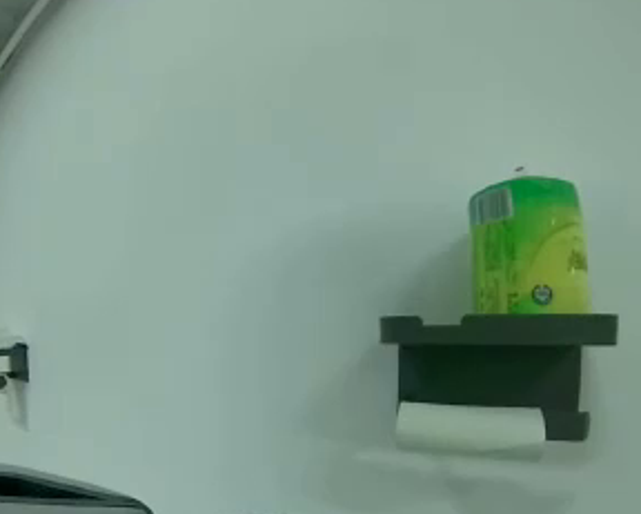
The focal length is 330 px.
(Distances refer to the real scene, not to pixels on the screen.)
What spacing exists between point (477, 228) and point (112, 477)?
0.68 metres

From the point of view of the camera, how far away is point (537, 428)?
187mm

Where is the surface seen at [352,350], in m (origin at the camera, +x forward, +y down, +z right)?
(0.347, 0.097, 0.036)

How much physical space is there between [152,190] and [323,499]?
53.3 centimetres

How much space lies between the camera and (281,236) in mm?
411

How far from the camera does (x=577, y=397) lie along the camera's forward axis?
0.829 feet

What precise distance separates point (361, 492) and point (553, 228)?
0.994 feet

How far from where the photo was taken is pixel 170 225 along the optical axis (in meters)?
0.50

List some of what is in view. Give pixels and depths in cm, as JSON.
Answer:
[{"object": "old roll", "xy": [468, 426], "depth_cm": 20.6}, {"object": "new roll", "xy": [526, 245], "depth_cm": 22.6}, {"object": "black holder", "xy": [497, 361], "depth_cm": 28.9}]

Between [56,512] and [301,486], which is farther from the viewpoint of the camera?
[301,486]

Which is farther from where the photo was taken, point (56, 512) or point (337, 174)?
point (337, 174)

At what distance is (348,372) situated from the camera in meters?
0.34

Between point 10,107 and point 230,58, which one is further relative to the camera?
point 10,107

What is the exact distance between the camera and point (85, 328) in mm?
550

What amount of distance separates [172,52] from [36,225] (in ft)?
1.88

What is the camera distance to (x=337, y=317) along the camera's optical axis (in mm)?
362

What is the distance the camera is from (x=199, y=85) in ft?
1.77

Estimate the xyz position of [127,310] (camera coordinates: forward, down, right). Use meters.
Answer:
(0.503, 0.078, -0.322)
